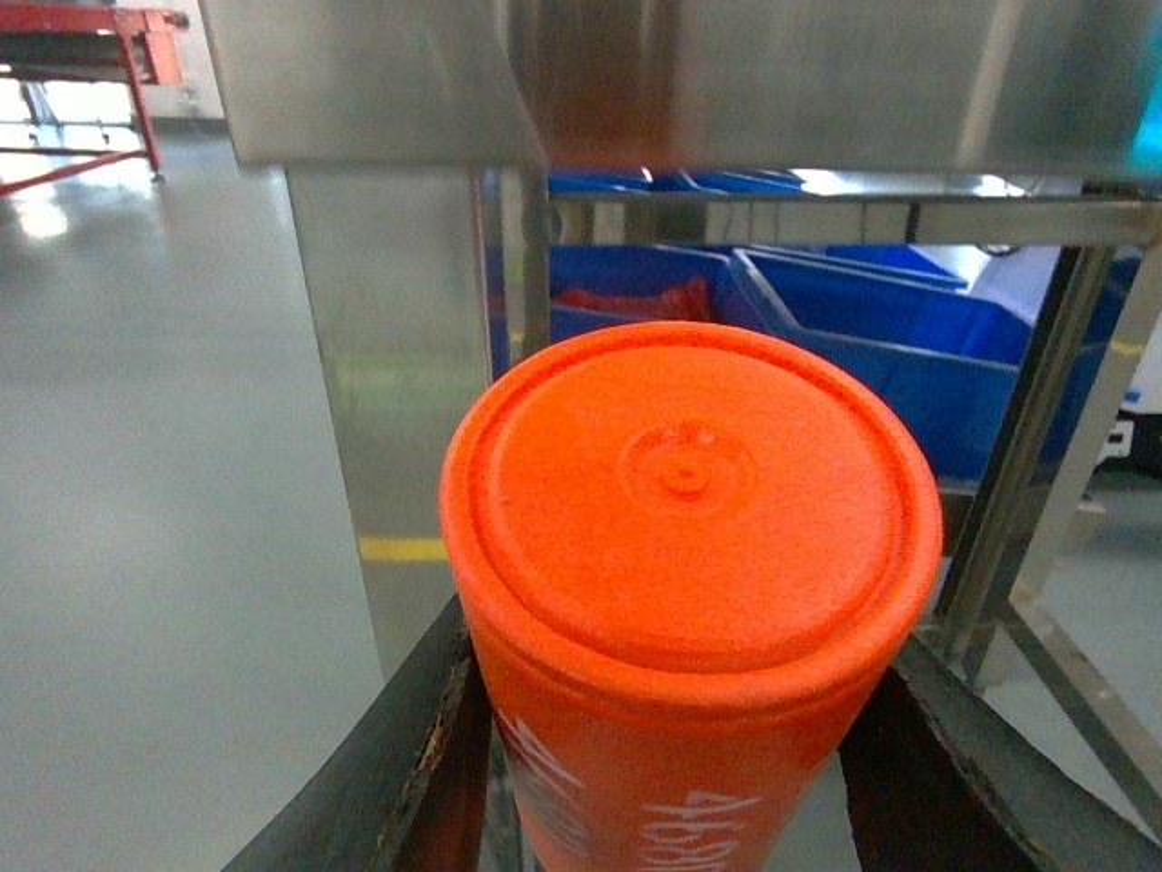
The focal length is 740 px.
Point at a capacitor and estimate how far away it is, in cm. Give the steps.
Position in the image: (690, 544)
Edge pixels: (460, 596), (928, 596)
Apparent size = 928 - 460 = 468 px
True size ≈ 4.0 cm
Depth = focal length * true size / apparent size = 740 * 4.0 / 468 = 6.3 cm
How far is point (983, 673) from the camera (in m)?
0.92
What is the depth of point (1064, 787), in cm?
6.4
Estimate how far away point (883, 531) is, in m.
0.07
